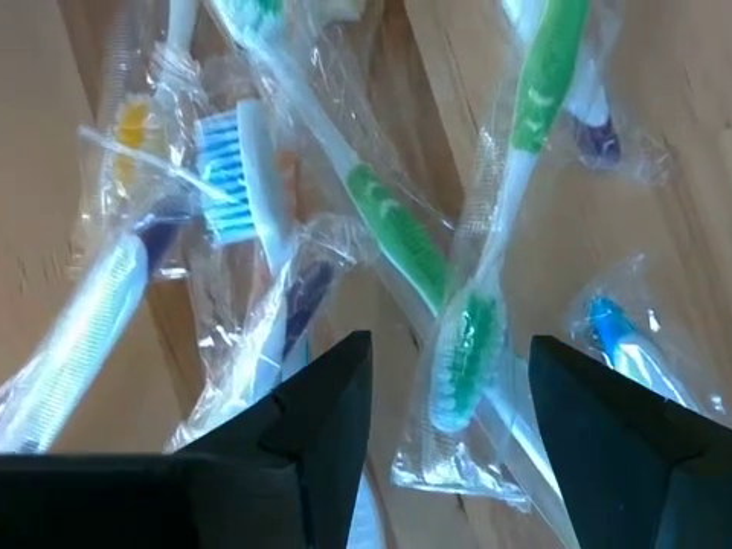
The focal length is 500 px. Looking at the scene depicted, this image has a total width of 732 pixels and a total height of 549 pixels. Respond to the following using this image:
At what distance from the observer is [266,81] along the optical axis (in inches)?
4.56

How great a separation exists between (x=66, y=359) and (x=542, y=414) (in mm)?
99

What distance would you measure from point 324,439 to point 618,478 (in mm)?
42

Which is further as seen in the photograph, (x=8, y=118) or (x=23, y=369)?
(x=8, y=118)

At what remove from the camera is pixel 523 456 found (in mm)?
116

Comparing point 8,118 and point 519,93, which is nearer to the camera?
point 519,93

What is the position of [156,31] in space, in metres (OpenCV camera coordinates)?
(-0.054, -0.063, 0.133)

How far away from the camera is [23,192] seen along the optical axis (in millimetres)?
136

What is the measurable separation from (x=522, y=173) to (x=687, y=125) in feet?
0.162

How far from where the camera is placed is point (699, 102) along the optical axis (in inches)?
4.78

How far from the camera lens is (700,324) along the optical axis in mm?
119

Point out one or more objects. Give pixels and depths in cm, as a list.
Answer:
- wrapped green-handled toothbrush [476,290]: 10.7 cm

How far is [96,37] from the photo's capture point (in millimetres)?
136

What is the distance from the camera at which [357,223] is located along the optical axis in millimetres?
118

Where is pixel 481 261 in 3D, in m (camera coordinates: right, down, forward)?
(0.027, -0.003, 0.113)

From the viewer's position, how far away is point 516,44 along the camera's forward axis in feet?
0.413

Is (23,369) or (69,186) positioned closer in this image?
(23,369)

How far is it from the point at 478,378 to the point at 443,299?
0.068 feet
